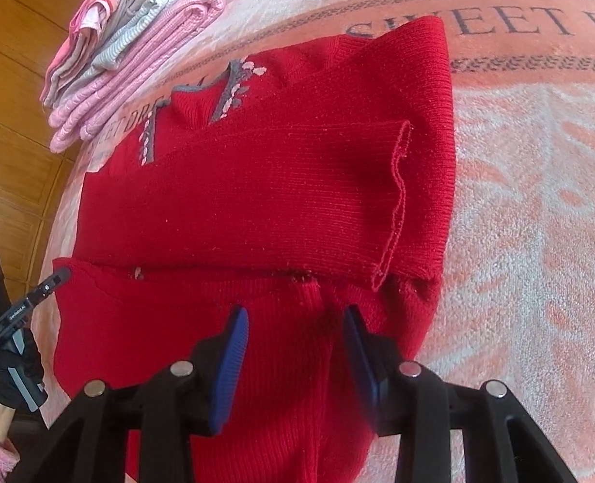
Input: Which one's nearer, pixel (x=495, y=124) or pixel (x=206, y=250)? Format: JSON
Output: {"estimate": "pixel (x=495, y=124)"}
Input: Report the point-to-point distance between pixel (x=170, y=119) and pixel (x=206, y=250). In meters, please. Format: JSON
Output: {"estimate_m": 0.209}
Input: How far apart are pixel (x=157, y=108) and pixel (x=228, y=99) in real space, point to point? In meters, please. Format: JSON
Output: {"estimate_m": 0.161}
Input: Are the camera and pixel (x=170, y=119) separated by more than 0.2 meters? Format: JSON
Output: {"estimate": true}
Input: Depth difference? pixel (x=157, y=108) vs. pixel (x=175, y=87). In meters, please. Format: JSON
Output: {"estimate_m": 0.044}
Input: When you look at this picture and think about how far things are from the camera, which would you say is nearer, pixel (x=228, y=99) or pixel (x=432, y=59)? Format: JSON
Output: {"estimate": "pixel (x=432, y=59)"}
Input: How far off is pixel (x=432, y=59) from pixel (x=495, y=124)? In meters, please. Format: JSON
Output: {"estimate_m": 0.046}
